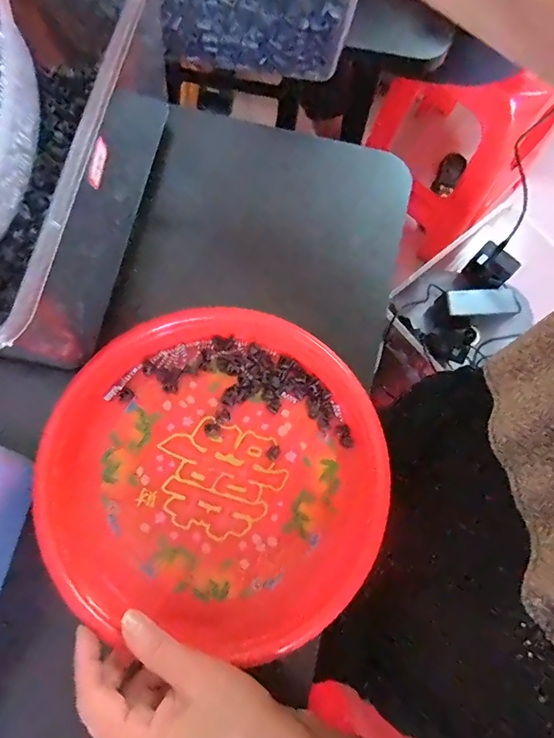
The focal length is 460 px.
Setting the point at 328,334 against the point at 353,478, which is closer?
the point at 353,478

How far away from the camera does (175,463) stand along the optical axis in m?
0.345

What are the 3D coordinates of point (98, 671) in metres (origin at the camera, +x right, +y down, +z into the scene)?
(-0.108, 0.183, 0.278)

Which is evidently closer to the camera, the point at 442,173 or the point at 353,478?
the point at 353,478

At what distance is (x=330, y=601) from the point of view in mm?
309

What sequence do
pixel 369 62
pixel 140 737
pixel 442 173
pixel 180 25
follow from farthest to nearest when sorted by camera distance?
pixel 442 173
pixel 369 62
pixel 180 25
pixel 140 737

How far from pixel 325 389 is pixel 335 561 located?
0.409 ft

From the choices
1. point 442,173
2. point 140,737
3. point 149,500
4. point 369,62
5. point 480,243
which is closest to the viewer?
point 140,737

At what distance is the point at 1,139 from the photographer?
0.933 ft

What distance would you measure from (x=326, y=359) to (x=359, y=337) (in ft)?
1.639

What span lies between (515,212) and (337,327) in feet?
1.129

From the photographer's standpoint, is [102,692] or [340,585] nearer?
[102,692]

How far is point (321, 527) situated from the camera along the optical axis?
1.088ft

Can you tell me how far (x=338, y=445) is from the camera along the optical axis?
34.6 cm

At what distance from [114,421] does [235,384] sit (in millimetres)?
97

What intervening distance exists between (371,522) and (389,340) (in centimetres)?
53.4

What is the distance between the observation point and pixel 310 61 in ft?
1.351

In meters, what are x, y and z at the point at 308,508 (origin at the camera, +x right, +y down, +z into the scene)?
(0.023, 0.102, 0.336)

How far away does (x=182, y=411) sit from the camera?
0.354 metres

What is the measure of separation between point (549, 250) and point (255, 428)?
0.666m

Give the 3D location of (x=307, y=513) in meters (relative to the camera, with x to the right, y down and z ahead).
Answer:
(0.022, 0.106, 0.335)

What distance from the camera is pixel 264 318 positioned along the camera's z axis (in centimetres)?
35.2

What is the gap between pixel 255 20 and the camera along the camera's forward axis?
1.287ft
